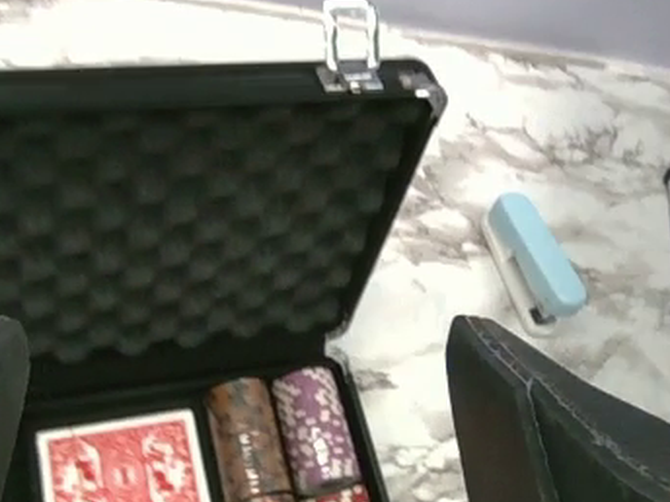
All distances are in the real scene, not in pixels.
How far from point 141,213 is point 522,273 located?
13.39 inches

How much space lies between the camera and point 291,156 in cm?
40.9

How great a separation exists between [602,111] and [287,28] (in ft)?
0.981

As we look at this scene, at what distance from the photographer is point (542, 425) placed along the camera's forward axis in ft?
0.335

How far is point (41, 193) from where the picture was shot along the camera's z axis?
0.374 meters

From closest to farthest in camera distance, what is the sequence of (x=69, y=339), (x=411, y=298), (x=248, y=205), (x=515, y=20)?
(x=248, y=205) < (x=69, y=339) < (x=411, y=298) < (x=515, y=20)

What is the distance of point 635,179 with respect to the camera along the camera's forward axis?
0.751 m

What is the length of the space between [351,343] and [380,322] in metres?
0.029

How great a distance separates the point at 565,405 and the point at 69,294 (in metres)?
0.376

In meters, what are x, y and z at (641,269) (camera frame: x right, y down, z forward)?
(0.248, 0.015, 0.702)

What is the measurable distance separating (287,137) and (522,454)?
30.1 centimetres

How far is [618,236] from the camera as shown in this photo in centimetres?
71.2

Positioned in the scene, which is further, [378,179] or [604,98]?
[604,98]

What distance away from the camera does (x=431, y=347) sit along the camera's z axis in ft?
1.997

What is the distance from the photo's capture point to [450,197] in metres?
0.680

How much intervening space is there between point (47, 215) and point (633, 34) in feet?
2.004

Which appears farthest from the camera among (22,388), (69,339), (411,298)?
(411,298)

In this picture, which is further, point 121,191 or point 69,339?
point 69,339

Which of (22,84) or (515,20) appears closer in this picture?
(22,84)

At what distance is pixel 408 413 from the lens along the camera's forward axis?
57.8 centimetres

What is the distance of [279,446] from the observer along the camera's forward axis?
0.502 m

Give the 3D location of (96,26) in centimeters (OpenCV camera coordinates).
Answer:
(-19.1, -18.0, 66.0)

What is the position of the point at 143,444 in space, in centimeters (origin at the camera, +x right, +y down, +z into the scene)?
(-11.2, 11.2, 48.7)
